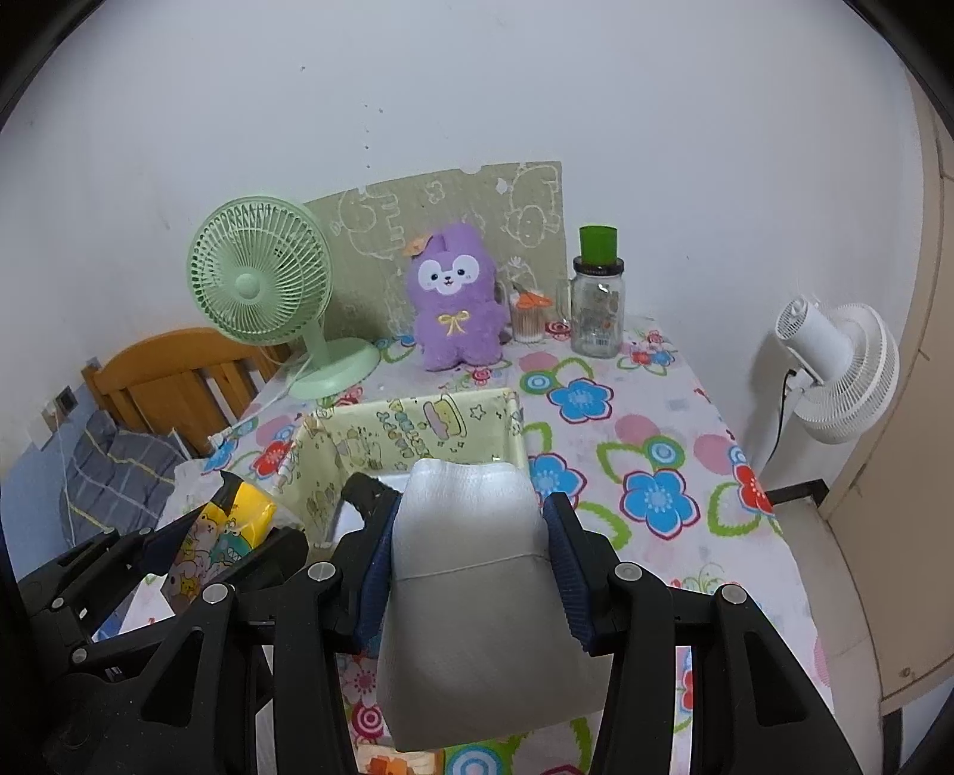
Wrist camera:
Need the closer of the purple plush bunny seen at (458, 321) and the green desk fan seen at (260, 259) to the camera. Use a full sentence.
Of the purple plush bunny seen at (458, 321) and the green desk fan seen at (260, 259), the camera is closer to the green desk fan.
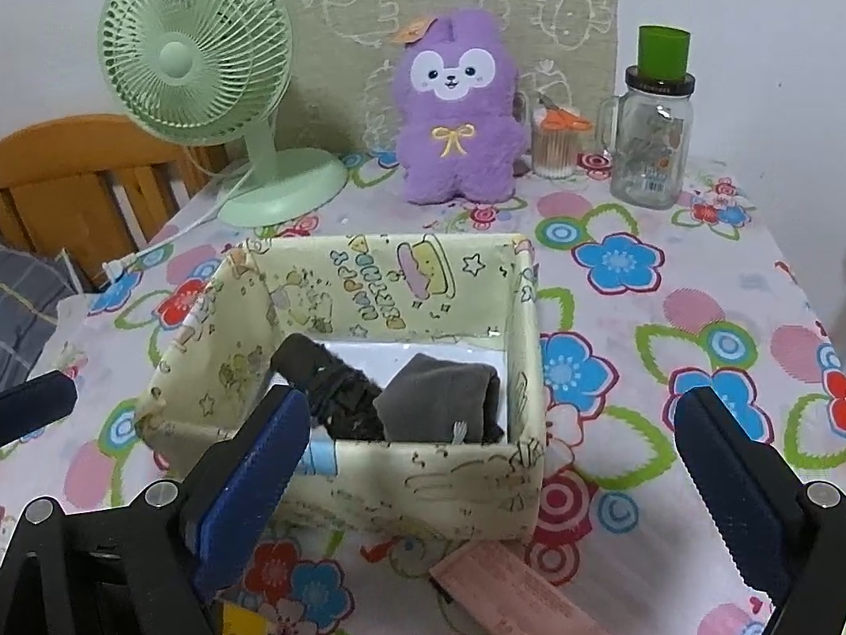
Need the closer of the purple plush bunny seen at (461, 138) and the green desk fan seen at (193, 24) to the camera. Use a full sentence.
Of the purple plush bunny seen at (461, 138) and the green desk fan seen at (193, 24), the camera is closer to the green desk fan.
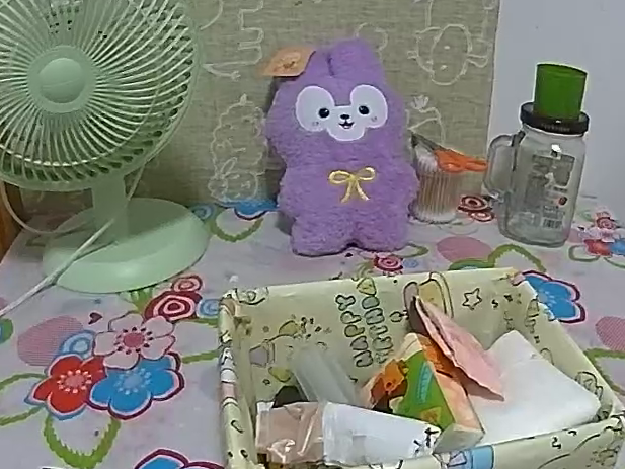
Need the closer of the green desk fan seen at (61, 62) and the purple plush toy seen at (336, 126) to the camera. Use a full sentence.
Of the green desk fan seen at (61, 62) and the purple plush toy seen at (336, 126), the camera is closer to the green desk fan.
